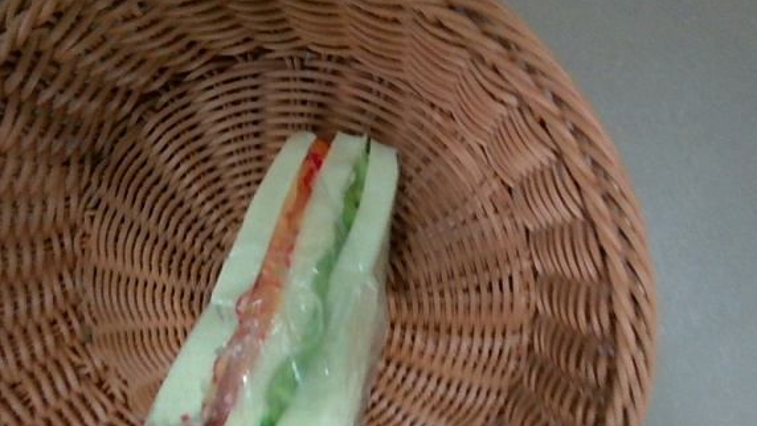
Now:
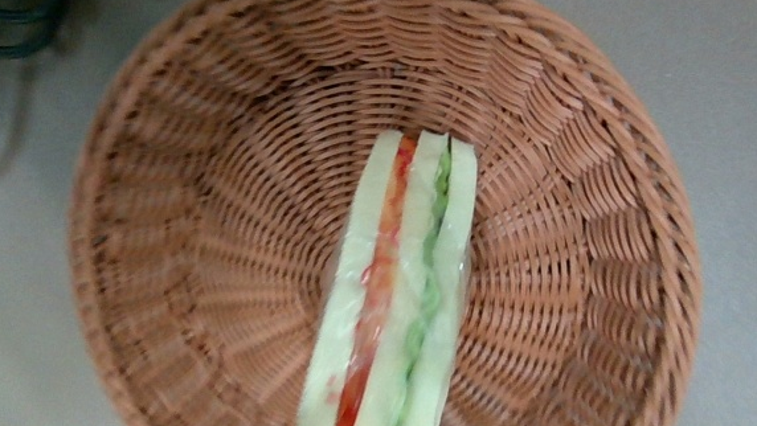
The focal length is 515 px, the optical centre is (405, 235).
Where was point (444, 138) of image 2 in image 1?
[362, 139]
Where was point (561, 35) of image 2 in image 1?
[488, 16]
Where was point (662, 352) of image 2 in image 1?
[614, 385]
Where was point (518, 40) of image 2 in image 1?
[438, 23]
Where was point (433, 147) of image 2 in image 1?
[348, 150]
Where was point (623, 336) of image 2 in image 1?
[573, 364]
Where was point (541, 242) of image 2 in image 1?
[479, 256]
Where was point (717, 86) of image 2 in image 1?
[673, 76]
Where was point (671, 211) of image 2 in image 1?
[622, 224]
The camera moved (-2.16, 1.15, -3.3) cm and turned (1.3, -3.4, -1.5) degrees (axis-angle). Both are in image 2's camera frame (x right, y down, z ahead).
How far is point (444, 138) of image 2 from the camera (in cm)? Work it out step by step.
In image 1: (362, 139)
Lens distortion: small
Without the rotation = (362, 139) rotated by (-1.3, 3.4, 1.5) degrees = (395, 151)
Parallax in x = 395 - 444 = -49 px
Pixels from centre = 395 - 405 = -10 px
Depth = (focal length * move right - pixels from centre * move ahead) / parallax = (515 * (-2.16) - (-10) * (-3.3)) / (-49) = (-1112.4 - 33) / (-49) = -1145.4 / (-49) = 23.4 cm
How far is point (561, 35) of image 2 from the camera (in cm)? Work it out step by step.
In image 1: (488, 16)
Lens distortion: small
Without the rotation = (488, 16) rotated by (-1.3, 3.4, 1.5) degrees = (524, 30)
Parallax in x = 524 - 561 = -37 px
Pixels from centre = 524 - 405 = 119 px
Depth = (focal length * move right - pixels from centre * move ahead) / parallax = (515 * (-2.16) - 119 * (-3.3)) / (-37) = (-1112.4 - (-392.7)) / (-37) = -719.7 / (-37) = 19.5 cm
